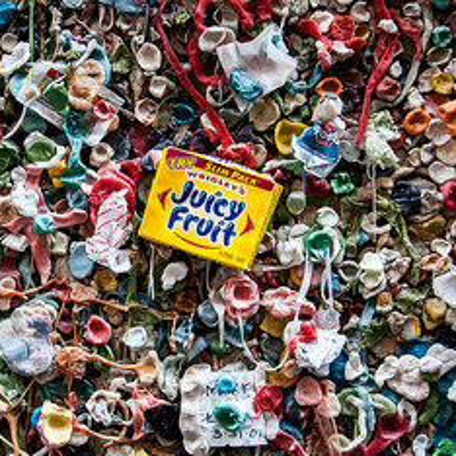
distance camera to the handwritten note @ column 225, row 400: 90.6cm
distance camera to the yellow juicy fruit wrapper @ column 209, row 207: 90.1cm
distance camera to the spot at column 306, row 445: 91.2cm
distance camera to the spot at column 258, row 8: 90.6cm
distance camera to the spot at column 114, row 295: 91.7cm
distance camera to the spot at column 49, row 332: 91.0cm
